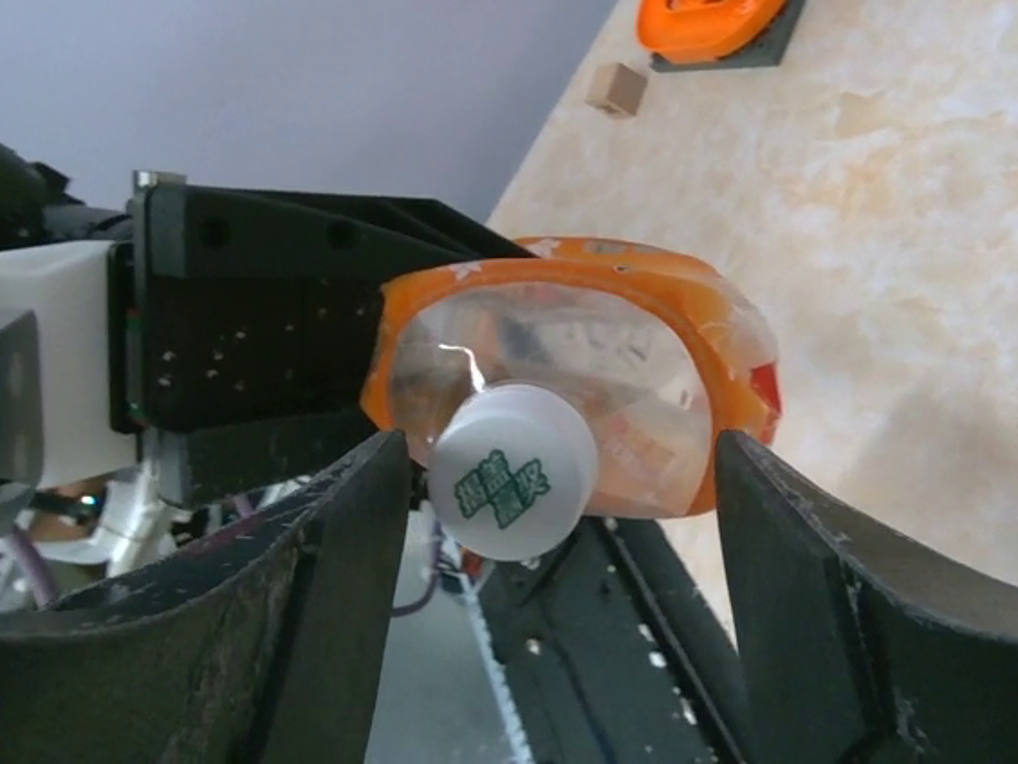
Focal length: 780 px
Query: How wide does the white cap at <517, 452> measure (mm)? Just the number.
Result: 29
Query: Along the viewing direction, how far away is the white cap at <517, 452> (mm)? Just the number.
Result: 138
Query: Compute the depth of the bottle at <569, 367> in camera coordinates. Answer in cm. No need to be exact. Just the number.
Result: 18
